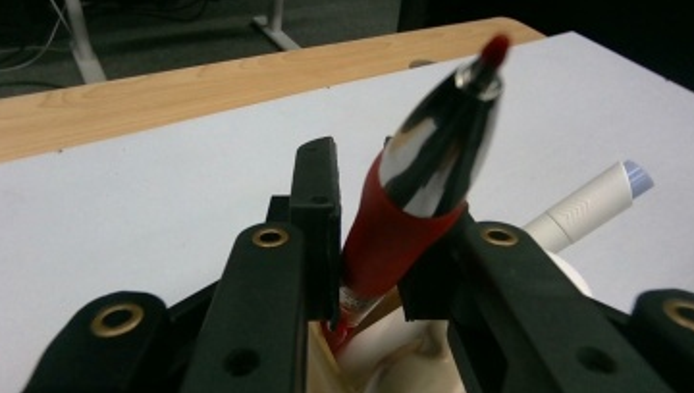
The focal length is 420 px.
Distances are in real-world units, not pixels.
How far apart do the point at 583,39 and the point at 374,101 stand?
35.5 centimetres

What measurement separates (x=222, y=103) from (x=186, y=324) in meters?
0.297

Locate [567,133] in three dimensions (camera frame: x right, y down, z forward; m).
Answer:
(0.191, -0.054, 0.369)

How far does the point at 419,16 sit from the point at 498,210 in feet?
4.364

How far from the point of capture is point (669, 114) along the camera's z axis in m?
0.431

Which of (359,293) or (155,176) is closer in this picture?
(359,293)

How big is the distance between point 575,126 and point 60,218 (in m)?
0.399

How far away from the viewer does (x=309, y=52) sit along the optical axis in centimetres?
42.9

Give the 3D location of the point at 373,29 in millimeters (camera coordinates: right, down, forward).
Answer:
(121, -787, 1973)

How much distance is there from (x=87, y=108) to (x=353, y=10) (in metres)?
2.015

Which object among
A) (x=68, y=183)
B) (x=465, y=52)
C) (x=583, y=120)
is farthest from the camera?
(x=465, y=52)

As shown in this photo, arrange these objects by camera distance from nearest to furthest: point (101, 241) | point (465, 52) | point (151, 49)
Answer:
point (101, 241)
point (465, 52)
point (151, 49)

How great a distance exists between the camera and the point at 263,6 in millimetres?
1985

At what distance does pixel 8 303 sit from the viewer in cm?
17.9

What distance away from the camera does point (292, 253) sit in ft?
0.241

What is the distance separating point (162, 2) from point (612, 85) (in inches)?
75.84

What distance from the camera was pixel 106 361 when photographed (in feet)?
0.170

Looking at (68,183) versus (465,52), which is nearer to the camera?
(68,183)

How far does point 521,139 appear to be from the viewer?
0.349 m

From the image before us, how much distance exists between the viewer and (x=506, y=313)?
2.46 inches

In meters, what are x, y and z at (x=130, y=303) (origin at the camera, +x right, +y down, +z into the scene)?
(-0.033, 0.016, 0.062)

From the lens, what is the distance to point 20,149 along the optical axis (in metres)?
0.265
